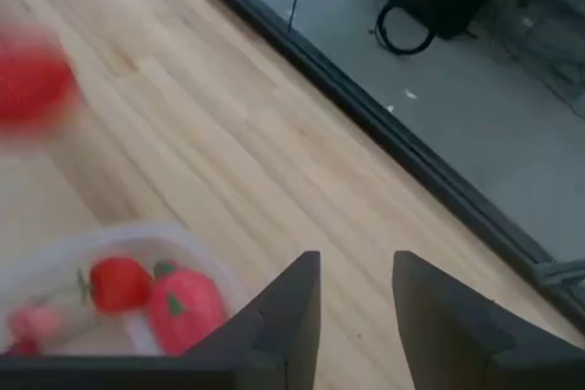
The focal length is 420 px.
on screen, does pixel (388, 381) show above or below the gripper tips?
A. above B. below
B
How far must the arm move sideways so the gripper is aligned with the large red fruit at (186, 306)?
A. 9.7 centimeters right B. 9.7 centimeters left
B
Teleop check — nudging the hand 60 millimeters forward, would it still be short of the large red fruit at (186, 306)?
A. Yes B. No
A
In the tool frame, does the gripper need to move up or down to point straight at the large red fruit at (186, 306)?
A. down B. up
A
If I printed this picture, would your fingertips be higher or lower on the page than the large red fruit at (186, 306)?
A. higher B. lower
A
